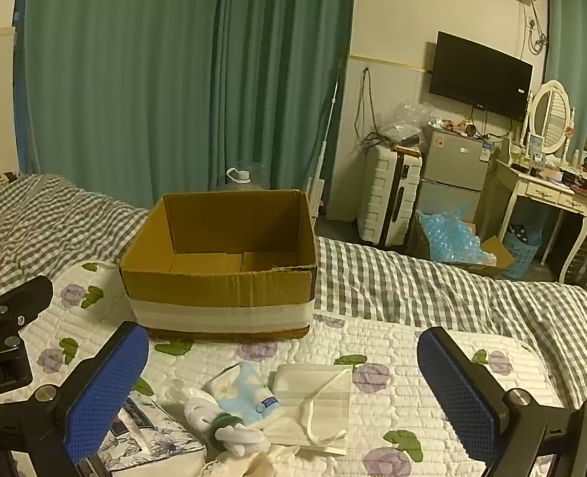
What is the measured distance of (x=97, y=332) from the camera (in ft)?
1.145

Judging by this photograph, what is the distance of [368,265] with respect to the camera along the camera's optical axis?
20.72 inches

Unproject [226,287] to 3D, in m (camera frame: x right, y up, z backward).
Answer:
(-0.068, -0.050, -0.321)

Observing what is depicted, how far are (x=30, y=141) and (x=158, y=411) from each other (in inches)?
37.99

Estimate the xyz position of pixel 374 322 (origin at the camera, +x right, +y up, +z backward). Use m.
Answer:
(0.111, -0.115, -0.422)

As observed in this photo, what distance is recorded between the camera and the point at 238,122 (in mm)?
2166

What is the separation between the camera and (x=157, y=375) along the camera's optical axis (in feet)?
1.050

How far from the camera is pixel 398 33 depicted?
168.9 centimetres

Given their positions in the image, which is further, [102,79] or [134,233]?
[102,79]

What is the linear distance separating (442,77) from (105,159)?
6.374 feet

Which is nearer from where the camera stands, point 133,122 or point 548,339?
point 548,339

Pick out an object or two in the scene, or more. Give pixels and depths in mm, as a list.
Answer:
- cream cloth (241, 475): 208 mm
- white face mask (317, 404): 284 mm
- floral tissue pack (152, 451): 183 mm
- quilted flower mat (400, 404): 313 mm
- dressing table (552, 195): 1493 mm
- small fridge (452, 174): 1648 mm

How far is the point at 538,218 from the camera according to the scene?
186.0 cm

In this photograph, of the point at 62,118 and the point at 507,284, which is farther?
the point at 62,118

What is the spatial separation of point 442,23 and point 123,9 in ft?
6.066

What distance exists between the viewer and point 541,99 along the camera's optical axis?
61.38 inches

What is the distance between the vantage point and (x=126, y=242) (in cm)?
52.6

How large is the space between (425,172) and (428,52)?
32.97 inches
